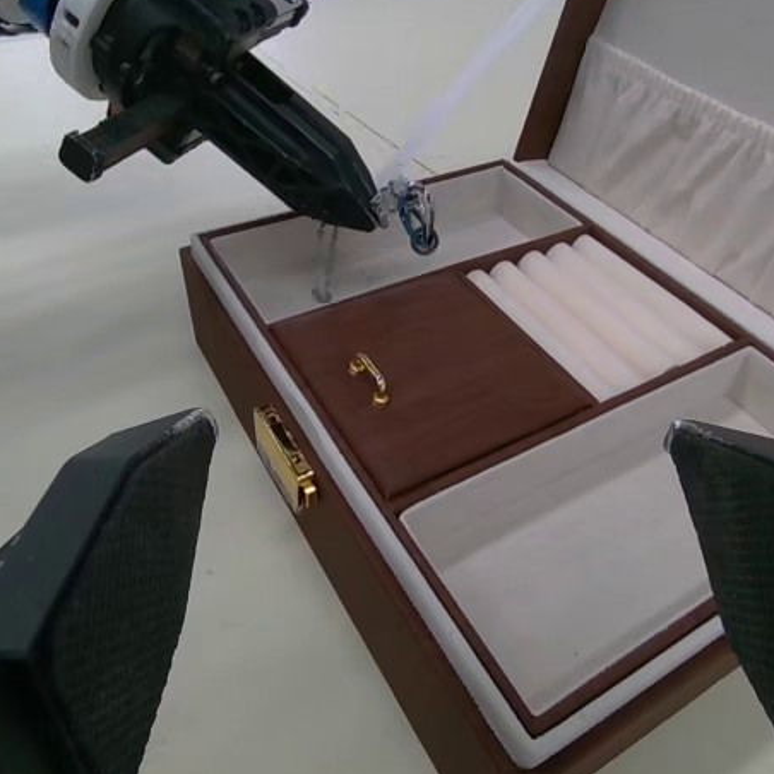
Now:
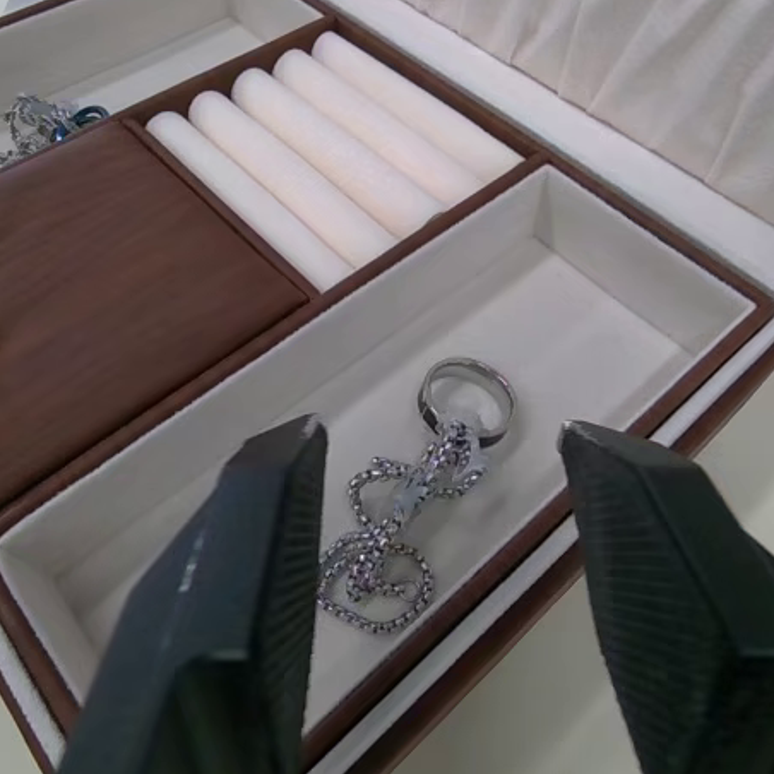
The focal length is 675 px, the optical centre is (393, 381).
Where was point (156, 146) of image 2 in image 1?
[478, 290]
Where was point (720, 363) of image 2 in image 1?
out of view
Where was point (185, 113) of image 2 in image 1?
[489, 272]
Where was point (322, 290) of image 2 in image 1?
[600, 401]
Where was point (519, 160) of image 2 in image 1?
[729, 340]
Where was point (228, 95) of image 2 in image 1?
[517, 265]
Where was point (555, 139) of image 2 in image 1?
[754, 330]
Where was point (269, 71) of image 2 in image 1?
[545, 254]
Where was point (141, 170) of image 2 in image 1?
[471, 304]
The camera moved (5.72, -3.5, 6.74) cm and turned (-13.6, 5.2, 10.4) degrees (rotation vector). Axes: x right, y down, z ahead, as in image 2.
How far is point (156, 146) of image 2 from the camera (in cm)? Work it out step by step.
In image 1: (478, 290)
Lens distortion: small
Corrected for the turn = (478, 290) rotated by (13.6, -5.2, -10.4) degrees = (386, 111)
Disparity in x = 386 - 156 = 230 px
Pixels from centre = 386 - 393 = -7 px
Depth = (focal length * move right - pixels from centre * move ahead) / disparity = (675 * 5.72 - (-7) * 6.74) / 230 = (3861 - (-47.18)) / 230 = 3908.18 / 230 = 17.0 cm
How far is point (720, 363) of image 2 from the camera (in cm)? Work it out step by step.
In image 1: out of view, so can't triangulate
Depth by eye: about 13.3 cm
